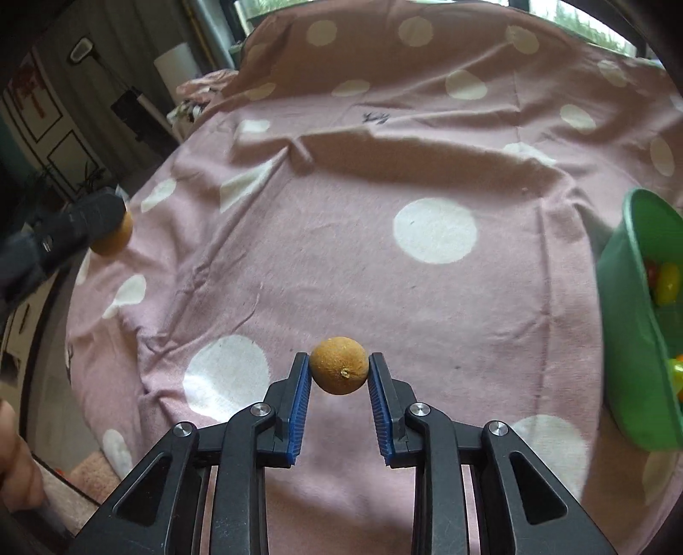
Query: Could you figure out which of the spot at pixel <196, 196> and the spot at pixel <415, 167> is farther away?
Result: The spot at pixel <196, 196>
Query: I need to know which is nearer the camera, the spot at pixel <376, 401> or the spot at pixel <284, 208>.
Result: The spot at pixel <376, 401>
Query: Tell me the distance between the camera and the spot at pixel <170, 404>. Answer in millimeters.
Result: 129 mm
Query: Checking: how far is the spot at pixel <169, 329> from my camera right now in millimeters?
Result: 160 mm
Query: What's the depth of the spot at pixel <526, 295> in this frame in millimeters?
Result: 140 mm
